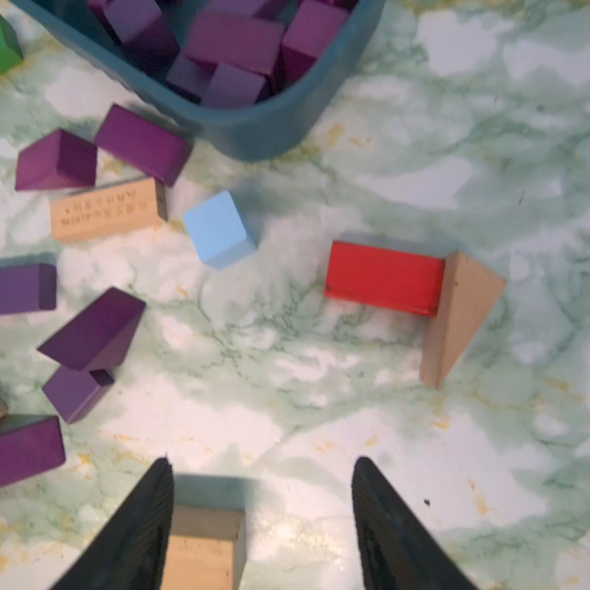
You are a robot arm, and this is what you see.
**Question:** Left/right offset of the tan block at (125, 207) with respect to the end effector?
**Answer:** Left: 0.084 m

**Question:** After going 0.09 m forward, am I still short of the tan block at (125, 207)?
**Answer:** Yes

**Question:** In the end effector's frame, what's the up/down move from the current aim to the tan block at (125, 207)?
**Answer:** Up: 0.037 m

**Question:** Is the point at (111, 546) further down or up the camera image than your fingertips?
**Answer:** Down

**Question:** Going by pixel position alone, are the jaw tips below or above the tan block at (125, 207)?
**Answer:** Below

